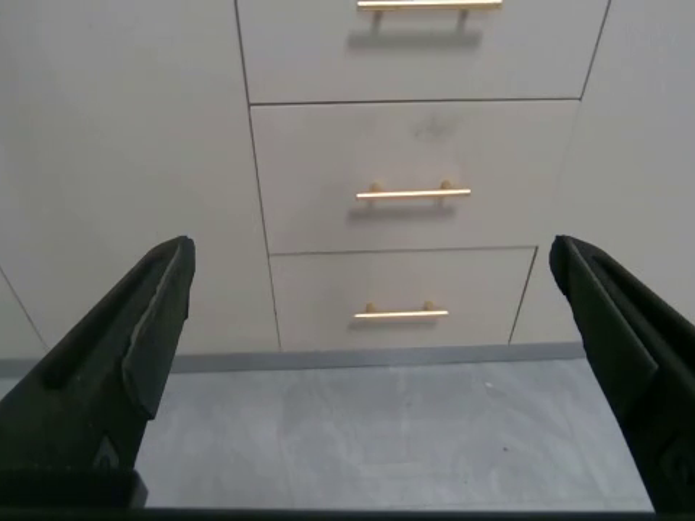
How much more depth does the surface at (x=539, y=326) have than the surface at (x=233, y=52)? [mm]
275 millimetres.
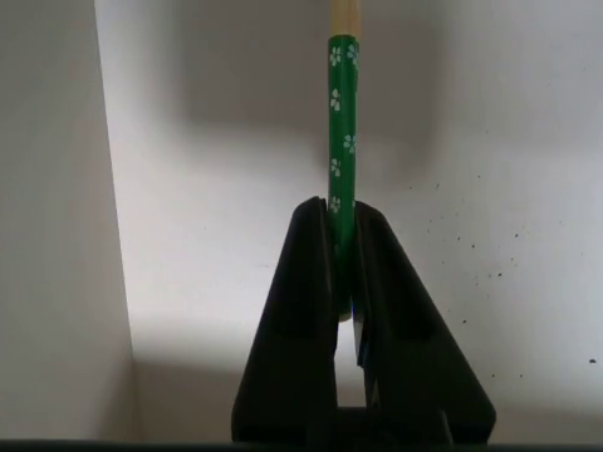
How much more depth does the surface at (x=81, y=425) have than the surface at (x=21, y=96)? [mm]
48 millimetres.
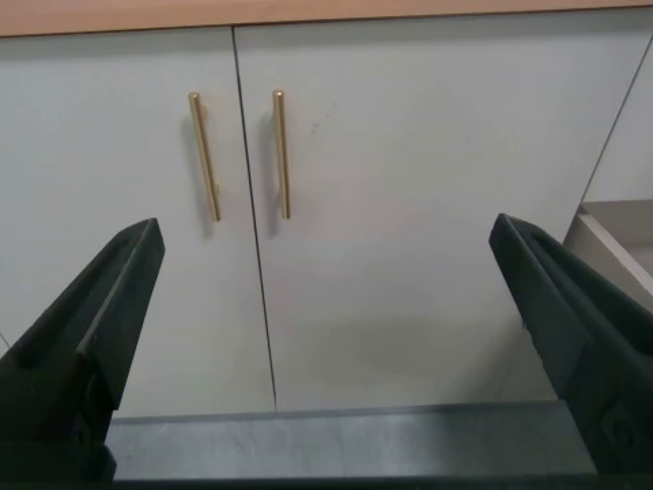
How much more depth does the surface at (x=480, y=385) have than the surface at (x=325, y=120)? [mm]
336 millimetres.
